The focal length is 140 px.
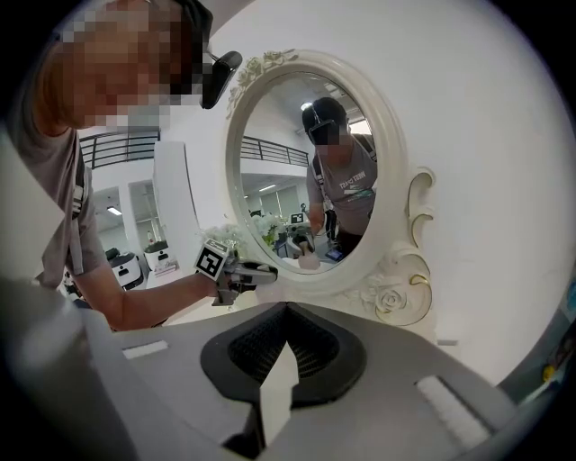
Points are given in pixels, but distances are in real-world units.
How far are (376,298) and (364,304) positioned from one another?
0.037 meters

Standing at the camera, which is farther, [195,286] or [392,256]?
[195,286]

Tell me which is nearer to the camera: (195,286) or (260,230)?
(195,286)

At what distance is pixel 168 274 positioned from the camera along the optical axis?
113.0 cm

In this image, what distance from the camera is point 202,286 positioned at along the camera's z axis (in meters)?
0.279

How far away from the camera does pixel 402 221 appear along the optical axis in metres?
0.186

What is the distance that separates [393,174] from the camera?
0.579 ft

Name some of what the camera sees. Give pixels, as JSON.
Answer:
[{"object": "mirror", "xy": [307, 170]}]

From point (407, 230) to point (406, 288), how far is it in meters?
0.115

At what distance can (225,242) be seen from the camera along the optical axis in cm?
42.4

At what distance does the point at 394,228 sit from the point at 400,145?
0.135 m

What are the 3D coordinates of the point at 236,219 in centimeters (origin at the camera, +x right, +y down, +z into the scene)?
(-19.8, -4.9, 49.7)

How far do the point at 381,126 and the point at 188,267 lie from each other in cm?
133.8

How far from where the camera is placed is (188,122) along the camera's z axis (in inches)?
29.23

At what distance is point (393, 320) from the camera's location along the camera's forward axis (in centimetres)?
22.7

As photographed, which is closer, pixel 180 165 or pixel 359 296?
pixel 359 296

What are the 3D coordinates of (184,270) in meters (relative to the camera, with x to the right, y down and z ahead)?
(-0.842, 0.311, 0.935)

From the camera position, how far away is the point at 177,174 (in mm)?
888
